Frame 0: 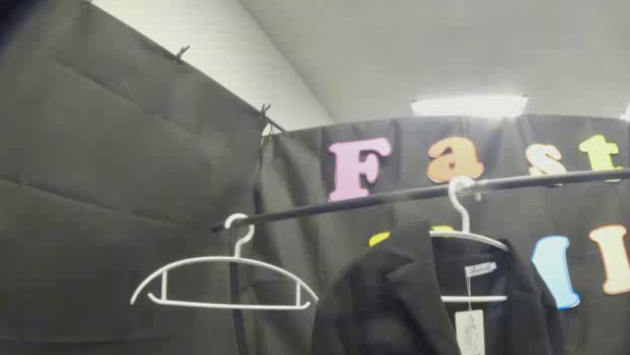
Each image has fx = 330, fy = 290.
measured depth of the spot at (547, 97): 253 centimetres
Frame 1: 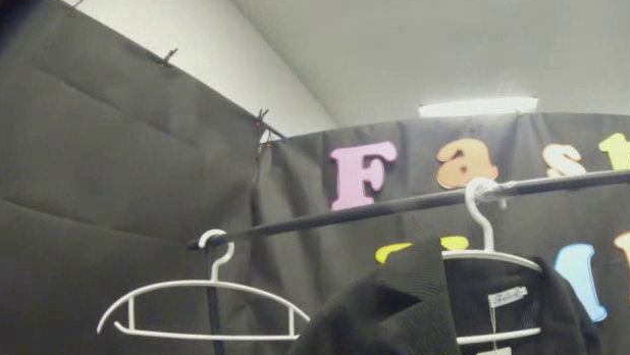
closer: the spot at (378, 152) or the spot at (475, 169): the spot at (475, 169)
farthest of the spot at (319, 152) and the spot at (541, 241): the spot at (319, 152)
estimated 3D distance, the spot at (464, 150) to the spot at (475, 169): 13 centimetres
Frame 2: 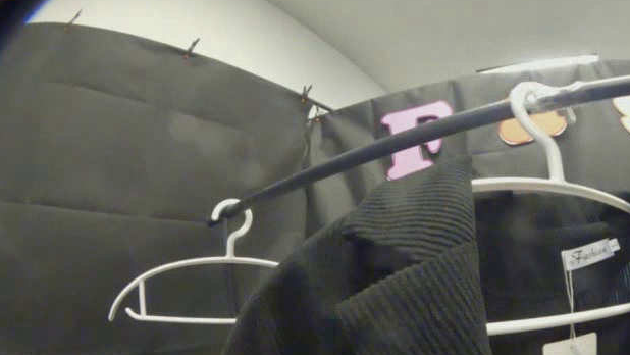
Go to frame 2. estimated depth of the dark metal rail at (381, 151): 35 centimetres
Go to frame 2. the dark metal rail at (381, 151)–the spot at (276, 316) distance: 24 centimetres
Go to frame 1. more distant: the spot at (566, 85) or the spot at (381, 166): the spot at (566, 85)
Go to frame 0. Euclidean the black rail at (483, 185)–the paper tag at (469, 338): 31 centimetres
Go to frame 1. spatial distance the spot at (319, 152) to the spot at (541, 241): 117 centimetres
